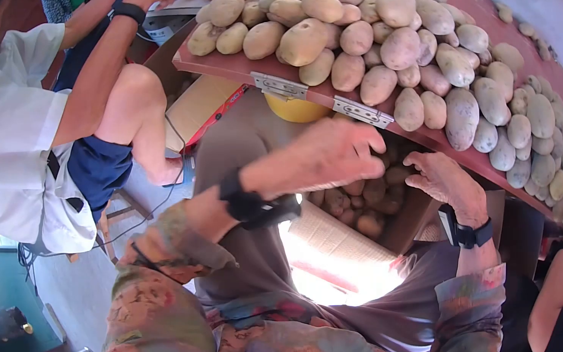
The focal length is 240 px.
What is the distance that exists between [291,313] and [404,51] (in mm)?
424

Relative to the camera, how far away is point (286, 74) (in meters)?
0.37

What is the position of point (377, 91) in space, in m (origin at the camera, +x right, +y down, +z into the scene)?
(0.143, -0.132, 0.320)

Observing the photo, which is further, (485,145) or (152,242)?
(485,145)

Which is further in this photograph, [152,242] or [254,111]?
[254,111]

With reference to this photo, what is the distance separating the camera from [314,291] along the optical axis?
656 millimetres

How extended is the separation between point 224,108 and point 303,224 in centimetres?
51.0

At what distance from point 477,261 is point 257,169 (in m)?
0.30

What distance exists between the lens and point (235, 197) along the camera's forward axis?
0.21 meters

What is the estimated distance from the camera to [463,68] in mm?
257

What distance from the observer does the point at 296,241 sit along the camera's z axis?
2.398ft

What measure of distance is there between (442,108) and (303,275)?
606mm

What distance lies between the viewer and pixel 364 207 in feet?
2.15

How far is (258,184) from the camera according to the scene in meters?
0.20

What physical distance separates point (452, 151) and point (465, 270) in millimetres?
224

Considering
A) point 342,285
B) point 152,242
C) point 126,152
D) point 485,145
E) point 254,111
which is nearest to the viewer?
point 152,242

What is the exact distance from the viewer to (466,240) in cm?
23.2

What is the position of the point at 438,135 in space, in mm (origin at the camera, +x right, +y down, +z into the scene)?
(273, -75, 340)

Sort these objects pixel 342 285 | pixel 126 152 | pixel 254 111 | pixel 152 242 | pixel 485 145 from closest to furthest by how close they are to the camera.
pixel 152 242 < pixel 485 145 < pixel 126 152 < pixel 342 285 < pixel 254 111

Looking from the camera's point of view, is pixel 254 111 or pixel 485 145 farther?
pixel 254 111

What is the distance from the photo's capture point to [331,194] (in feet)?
2.01

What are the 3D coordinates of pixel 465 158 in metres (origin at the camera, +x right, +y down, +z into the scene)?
(0.344, -0.037, 0.341)

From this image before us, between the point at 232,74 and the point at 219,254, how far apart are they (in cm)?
31.0
